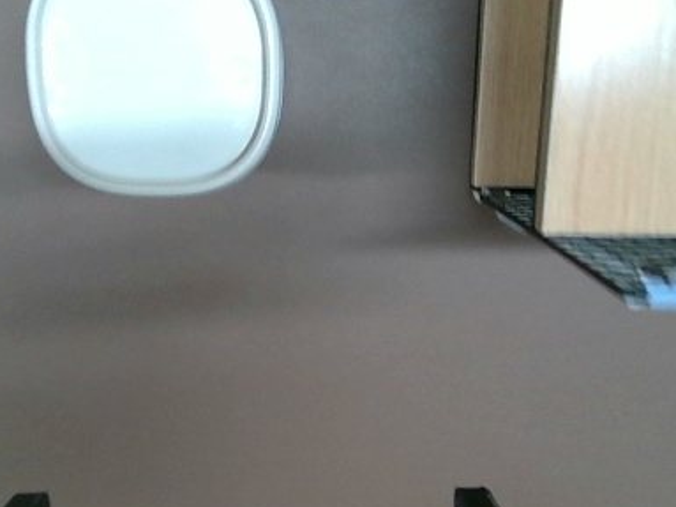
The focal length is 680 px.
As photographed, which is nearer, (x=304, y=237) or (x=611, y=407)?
(x=304, y=237)

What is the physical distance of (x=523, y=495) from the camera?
56.1 cm

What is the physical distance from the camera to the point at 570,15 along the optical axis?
309 mm

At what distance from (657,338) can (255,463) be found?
0.33 meters

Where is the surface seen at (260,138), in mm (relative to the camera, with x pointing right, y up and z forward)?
(-41, 60, 356)

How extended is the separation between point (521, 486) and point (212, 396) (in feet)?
0.85

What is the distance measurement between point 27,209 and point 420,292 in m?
0.30

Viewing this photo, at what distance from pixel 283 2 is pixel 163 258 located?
0.659 ft

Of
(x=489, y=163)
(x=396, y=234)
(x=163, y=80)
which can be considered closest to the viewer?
(x=163, y=80)

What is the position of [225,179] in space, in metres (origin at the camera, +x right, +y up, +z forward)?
(-0.060, 0.039, 0.357)

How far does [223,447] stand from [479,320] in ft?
0.74

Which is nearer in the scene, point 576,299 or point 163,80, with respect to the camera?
point 163,80

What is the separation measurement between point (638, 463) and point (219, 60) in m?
0.46

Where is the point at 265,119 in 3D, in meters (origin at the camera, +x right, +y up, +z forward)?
(-0.038, 0.071, 0.356)

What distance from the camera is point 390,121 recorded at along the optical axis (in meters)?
0.48

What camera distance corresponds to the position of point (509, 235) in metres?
0.50

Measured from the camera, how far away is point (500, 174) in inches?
18.60

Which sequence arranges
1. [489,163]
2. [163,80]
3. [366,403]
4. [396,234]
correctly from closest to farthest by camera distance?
[163,80]
[489,163]
[396,234]
[366,403]

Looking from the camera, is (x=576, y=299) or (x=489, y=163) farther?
(x=576, y=299)

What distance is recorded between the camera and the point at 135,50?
0.34 metres

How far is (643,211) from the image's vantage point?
1.096ft

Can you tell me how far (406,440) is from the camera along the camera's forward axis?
1.787ft

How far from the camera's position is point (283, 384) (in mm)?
528
